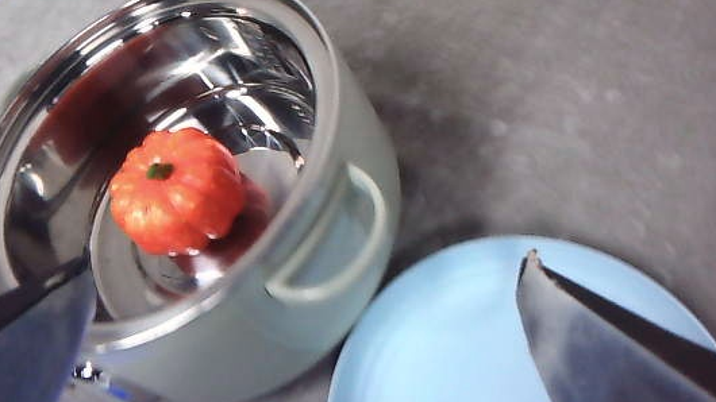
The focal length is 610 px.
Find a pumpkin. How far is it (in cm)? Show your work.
Location: (176, 192)
Endpoints: (132, 239), (224, 147)
Size in pixels = √((224 − 132)² + (239 − 147)²) = 130 px
Actual size ≈ 7.6 cm
Distance = focal length × actual size ÷ size in pixels = 610 × 7.6 ÷ 130 = 35.7 cm
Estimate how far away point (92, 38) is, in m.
0.39
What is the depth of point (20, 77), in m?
0.67
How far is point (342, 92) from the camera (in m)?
0.31
